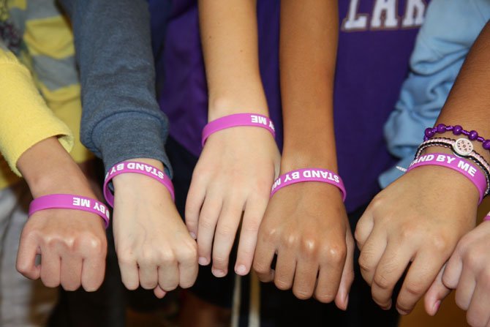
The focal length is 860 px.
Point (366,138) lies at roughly 0.868 m from the camera.
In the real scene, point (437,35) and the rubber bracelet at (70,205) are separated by 0.360 m, point to point.
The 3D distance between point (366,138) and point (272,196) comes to 0.194 m.
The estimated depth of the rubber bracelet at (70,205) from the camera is 0.692 m.
